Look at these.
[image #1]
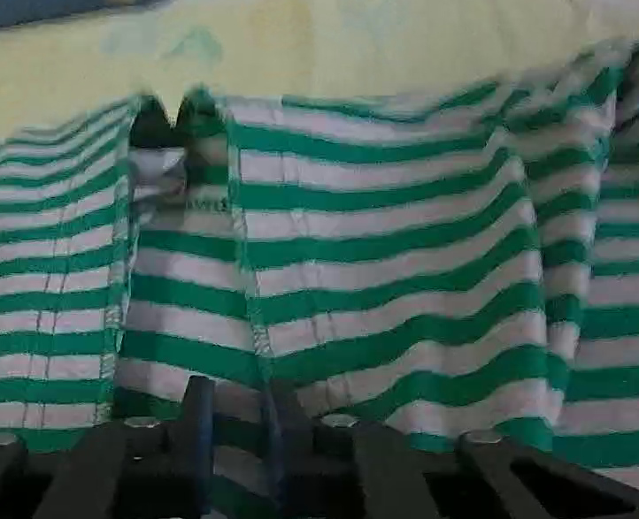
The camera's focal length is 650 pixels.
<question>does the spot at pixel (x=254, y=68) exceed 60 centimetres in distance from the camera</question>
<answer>No</answer>
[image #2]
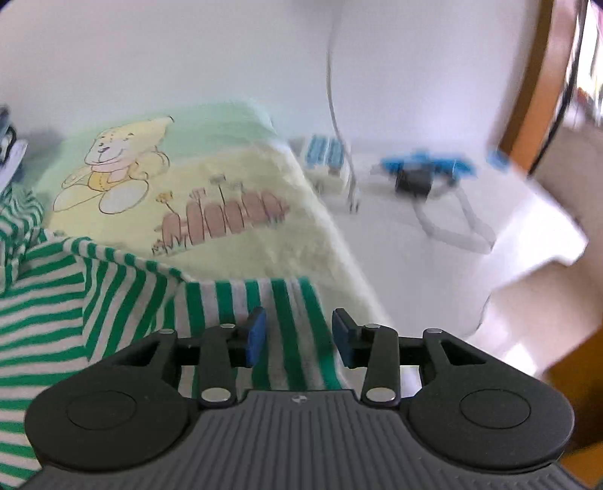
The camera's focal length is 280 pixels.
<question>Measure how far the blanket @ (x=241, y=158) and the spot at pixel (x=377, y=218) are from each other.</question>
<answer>24.4 centimetres</answer>
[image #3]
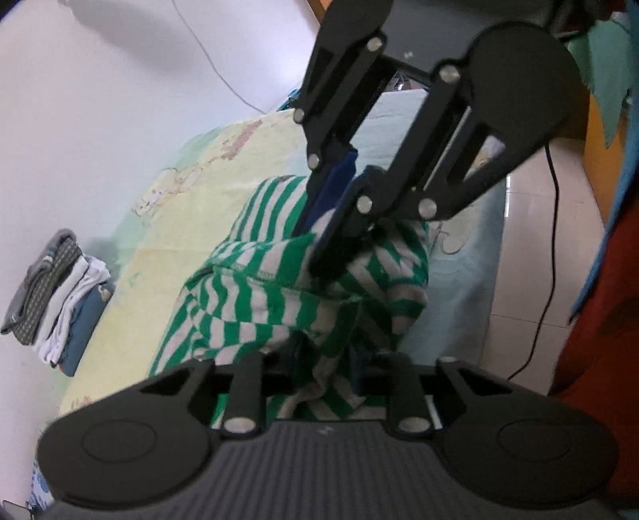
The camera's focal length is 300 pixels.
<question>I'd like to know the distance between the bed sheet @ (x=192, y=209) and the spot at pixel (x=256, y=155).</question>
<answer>14.2 centimetres</answer>
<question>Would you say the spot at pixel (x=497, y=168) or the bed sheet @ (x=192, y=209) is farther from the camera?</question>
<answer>The bed sheet @ (x=192, y=209)</answer>
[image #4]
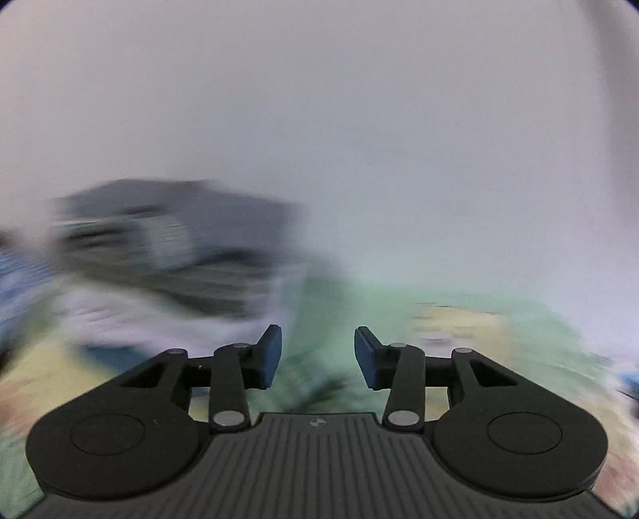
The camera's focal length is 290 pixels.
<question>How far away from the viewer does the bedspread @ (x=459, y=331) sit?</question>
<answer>35.6 centimetres</answer>
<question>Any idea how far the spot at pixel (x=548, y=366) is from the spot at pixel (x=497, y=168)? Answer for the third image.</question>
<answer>99.0 centimetres</answer>
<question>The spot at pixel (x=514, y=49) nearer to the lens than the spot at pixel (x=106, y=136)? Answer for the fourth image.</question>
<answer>Yes</answer>
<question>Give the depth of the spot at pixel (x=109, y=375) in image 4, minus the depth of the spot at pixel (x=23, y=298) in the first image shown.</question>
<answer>7.6 centimetres</answer>
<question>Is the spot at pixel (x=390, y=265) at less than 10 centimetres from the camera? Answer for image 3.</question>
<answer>No</answer>
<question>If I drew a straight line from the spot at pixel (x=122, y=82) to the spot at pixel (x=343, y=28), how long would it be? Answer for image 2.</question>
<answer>42.3 centimetres</answer>
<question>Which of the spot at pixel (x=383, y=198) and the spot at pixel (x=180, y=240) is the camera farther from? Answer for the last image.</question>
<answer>The spot at pixel (x=383, y=198)</answer>
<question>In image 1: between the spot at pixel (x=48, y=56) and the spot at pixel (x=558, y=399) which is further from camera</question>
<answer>The spot at pixel (x=48, y=56)</answer>
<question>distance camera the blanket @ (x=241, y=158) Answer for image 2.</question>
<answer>32.6 centimetres</answer>
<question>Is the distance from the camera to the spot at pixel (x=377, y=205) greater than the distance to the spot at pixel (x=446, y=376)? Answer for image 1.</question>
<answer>Yes</answer>
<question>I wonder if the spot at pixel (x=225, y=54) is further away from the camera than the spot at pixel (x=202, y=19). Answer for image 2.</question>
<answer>Yes</answer>
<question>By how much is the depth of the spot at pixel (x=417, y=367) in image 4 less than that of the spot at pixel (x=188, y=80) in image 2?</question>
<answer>33.1 centimetres</answer>
